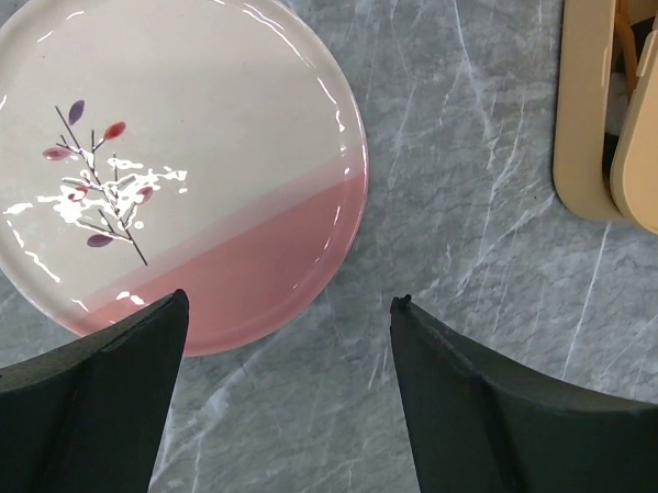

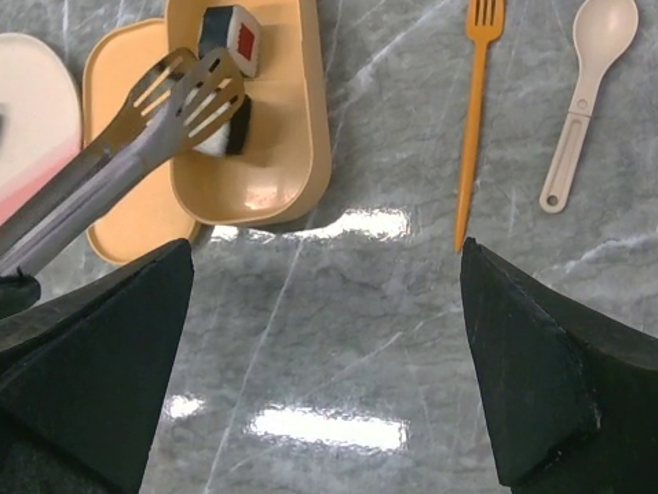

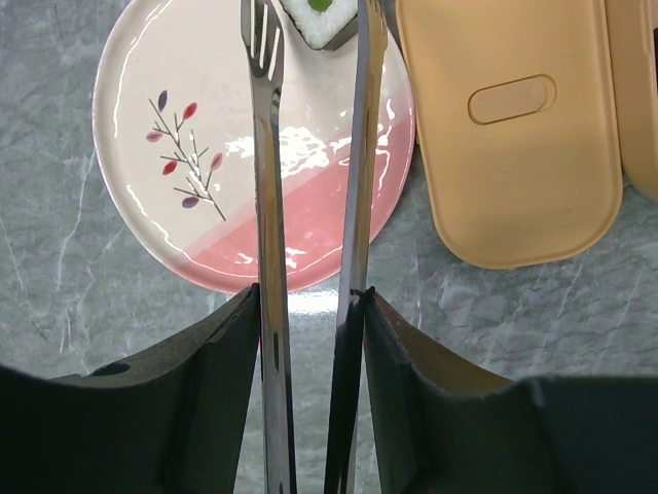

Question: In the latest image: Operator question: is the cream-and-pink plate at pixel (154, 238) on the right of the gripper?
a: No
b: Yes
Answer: a

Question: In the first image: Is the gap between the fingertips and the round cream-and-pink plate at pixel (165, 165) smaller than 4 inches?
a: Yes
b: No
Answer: b

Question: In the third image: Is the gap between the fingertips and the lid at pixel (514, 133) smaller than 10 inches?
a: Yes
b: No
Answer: a

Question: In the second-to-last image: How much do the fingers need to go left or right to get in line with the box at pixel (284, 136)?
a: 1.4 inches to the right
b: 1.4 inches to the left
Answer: b

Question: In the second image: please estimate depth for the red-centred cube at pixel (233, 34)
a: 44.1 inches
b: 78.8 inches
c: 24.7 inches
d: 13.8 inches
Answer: d

